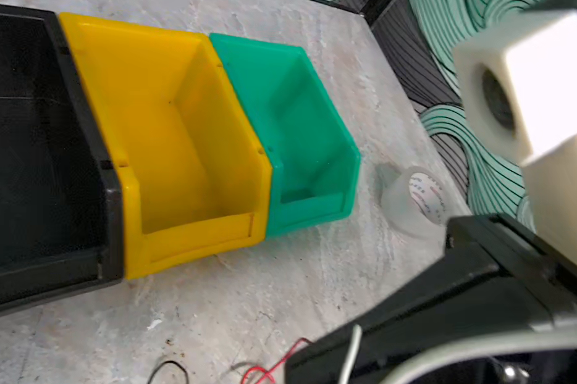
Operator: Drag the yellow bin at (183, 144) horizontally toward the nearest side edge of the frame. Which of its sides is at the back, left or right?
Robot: Right.
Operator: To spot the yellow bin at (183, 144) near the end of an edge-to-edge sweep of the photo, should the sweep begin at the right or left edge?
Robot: Right.
